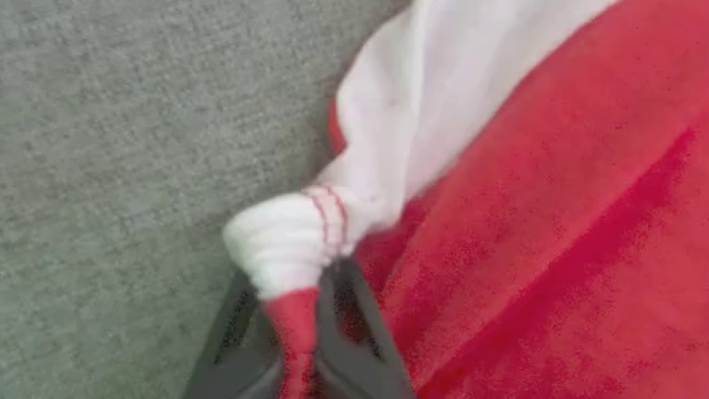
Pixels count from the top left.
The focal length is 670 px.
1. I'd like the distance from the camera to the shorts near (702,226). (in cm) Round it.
The distance from the camera to the shorts near (702,226) is 12 centimeters.
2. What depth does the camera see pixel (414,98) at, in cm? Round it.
Pixel (414,98) sits 11 centimeters from the camera.
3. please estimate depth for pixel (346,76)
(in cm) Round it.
In camera coordinates, pixel (346,76) has a depth of 11 centimeters.
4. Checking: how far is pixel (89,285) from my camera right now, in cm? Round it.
Pixel (89,285) sits 9 centimeters from the camera.
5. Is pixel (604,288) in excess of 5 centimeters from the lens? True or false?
true
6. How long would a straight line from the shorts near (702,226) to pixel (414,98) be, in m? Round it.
The distance separating the shorts near (702,226) and pixel (414,98) is roughly 0.06 meters.
